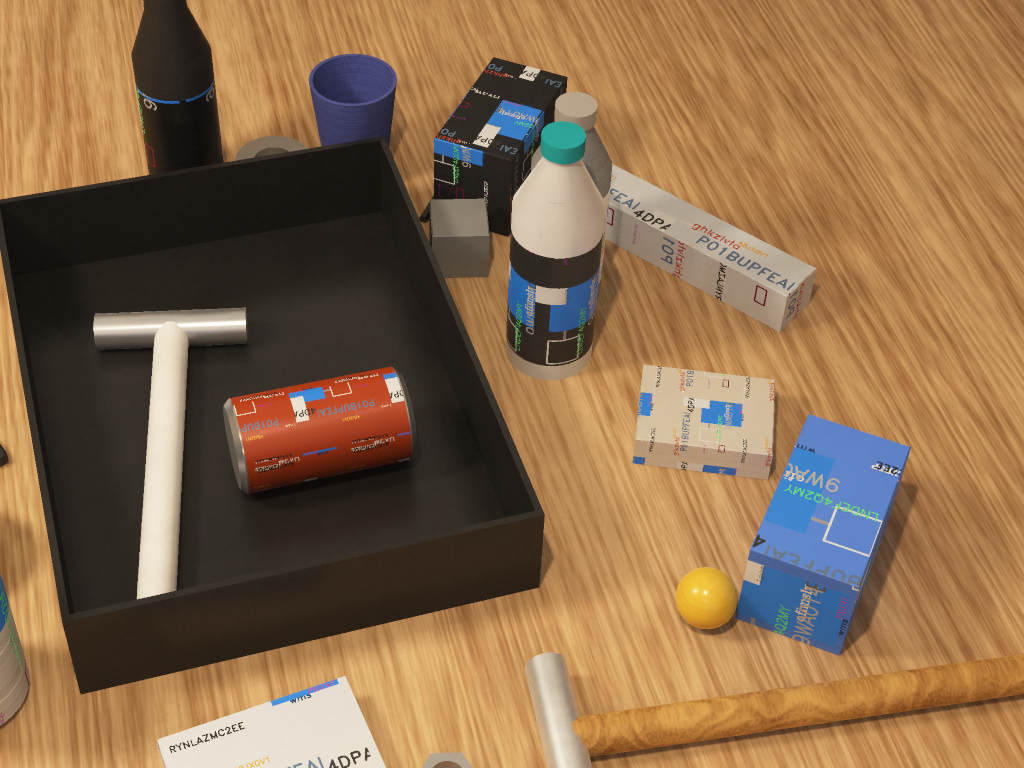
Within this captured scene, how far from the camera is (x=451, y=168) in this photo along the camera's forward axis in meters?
1.354

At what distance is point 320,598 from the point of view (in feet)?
3.519

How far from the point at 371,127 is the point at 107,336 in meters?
0.271

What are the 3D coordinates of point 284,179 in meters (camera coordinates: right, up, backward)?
(-0.177, 0.159, -1.339)

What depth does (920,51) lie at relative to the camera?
5.189 ft

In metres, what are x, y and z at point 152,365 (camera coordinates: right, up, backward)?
(-0.260, 0.013, -1.244)

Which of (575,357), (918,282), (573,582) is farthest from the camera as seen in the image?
(918,282)

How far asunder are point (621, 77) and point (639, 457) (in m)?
0.462

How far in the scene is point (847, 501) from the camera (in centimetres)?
110.2

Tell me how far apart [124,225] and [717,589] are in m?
0.549

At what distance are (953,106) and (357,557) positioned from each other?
762 millimetres

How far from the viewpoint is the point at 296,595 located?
106.3 cm

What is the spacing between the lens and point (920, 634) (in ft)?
3.677

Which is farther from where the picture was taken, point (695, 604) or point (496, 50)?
point (496, 50)

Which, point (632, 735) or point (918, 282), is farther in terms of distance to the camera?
point (918, 282)

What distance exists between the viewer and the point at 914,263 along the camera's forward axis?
1.376 metres

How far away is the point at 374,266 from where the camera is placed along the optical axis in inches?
53.01
